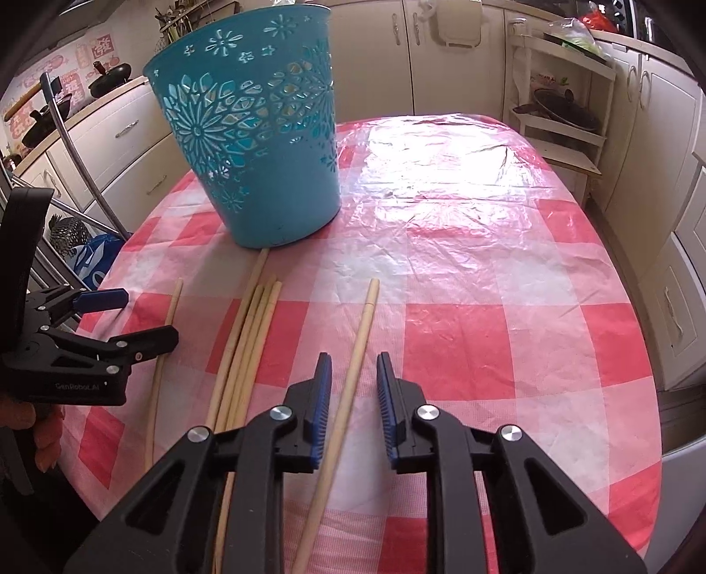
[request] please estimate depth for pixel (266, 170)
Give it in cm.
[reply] 14.5 cm, roughly.
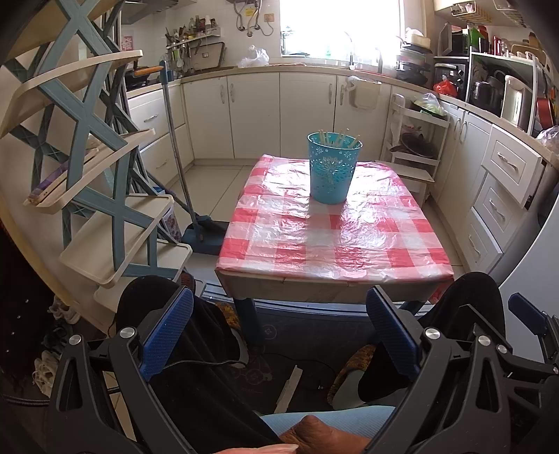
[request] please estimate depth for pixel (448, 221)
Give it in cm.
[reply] 101.6 cm, roughly.
